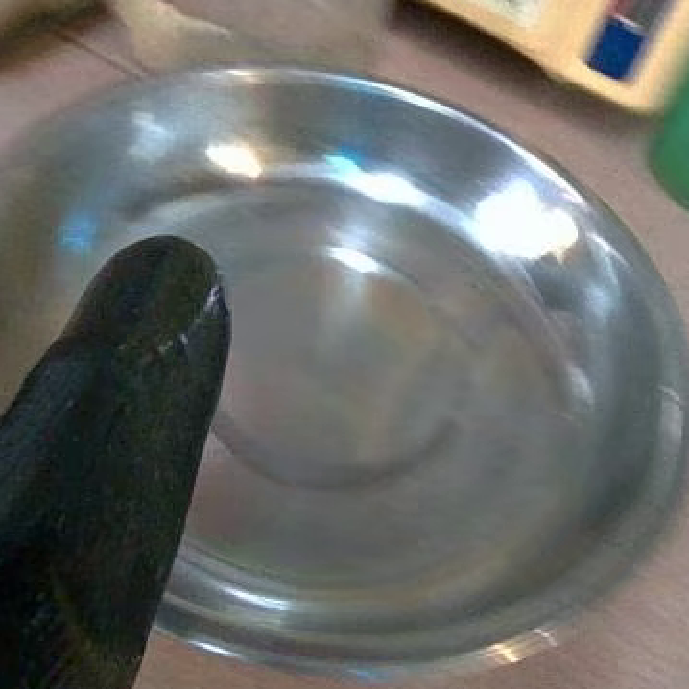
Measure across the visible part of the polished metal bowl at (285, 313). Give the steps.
Physical size ≈ 16.0 cm
Edges: (86, 104), (570, 613)
Size in pixels = sqrt((570 - 86)^2 + (613 - 104)^2) = 702 px
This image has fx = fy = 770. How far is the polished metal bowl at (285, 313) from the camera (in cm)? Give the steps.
Depth = focal length * physical size / size in pixels = 770 * 16.0 / 702 = 17.5 cm
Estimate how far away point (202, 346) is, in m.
0.088
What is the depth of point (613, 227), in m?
0.211
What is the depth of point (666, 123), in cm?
28.2
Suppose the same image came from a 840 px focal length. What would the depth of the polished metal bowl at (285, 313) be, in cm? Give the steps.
Depth = focal length * physical size / size in pixels = 840 * 16.0 / 702 = 19.1 cm
